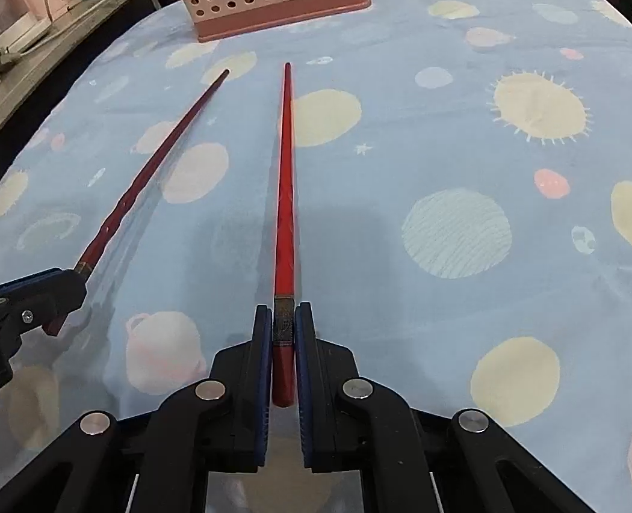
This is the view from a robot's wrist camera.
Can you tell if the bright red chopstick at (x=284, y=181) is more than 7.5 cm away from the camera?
Yes
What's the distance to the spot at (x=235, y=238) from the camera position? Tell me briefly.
Looks like 17.9 cm.
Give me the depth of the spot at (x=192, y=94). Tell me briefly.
About 26.6 cm.
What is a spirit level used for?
It is used to check whether a surface is level or upright.
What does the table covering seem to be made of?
It seems to be made of fabric.
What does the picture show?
Black robot grippers hold two red chopsticks above a light blue patterned tablecloth, with part of a pink holed container at the top.
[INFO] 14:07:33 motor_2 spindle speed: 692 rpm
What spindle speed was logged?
692 rpm
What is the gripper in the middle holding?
A bright red chopstick
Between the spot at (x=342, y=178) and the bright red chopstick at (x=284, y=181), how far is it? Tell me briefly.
They're about 3.1 cm apart.
